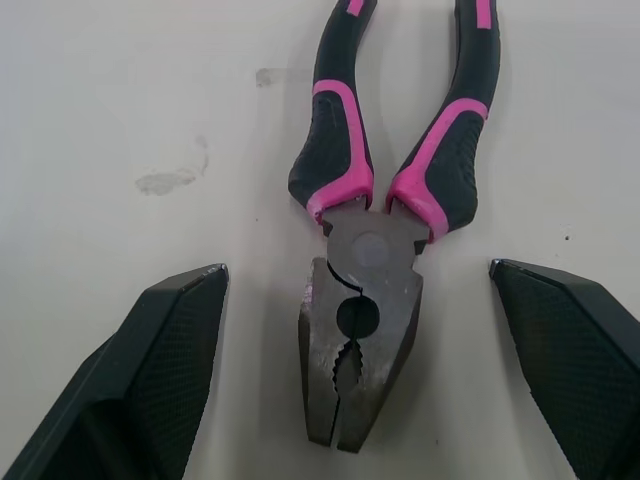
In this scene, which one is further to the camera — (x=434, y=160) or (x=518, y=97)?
(x=518, y=97)

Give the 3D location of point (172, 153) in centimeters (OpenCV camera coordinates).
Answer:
(-4.7, -2.7, 12.4)

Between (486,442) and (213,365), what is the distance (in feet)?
0.211

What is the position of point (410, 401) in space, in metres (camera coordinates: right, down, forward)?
(0.020, 0.037, 0.089)

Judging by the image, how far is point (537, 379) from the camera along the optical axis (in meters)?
0.080

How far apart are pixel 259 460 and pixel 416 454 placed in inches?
1.35

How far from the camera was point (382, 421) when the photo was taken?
8.8 cm

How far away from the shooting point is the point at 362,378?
78 mm

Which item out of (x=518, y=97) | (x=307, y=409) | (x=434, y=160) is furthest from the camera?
(x=518, y=97)

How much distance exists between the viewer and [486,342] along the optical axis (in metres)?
0.092

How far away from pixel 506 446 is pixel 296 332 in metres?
0.053

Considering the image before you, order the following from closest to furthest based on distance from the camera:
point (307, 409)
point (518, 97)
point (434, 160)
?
point (307, 409) → point (434, 160) → point (518, 97)

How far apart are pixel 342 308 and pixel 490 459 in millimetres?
45

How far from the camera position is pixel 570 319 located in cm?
6.9

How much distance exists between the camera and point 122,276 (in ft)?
0.349

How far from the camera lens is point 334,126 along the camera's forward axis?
103 mm

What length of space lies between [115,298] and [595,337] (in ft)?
0.353

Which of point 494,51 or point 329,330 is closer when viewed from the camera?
point 329,330

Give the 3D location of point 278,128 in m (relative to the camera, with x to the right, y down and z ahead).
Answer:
(-0.014, -0.036, 0.125)

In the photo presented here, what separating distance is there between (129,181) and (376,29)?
9.9cm

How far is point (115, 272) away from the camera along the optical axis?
107 mm

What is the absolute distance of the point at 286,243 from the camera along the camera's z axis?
0.355 feet

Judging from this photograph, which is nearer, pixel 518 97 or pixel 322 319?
pixel 322 319
